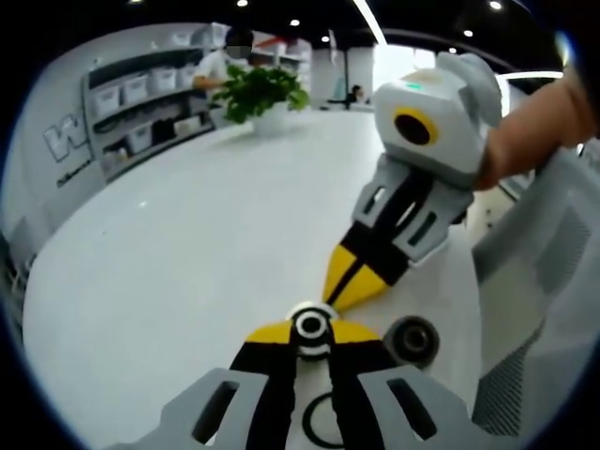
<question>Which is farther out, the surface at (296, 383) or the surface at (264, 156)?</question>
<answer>surface at (264, 156)</answer>
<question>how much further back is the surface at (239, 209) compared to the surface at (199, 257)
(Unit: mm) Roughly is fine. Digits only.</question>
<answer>72</answer>
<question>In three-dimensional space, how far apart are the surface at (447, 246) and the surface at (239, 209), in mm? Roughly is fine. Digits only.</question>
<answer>281</answer>
